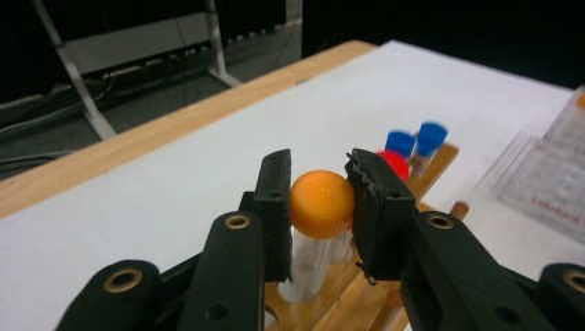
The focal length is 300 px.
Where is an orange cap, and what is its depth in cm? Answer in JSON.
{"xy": [322, 192], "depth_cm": 8.7}
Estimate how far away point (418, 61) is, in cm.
57.1
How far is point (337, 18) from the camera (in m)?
1.39
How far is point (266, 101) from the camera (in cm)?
45.6
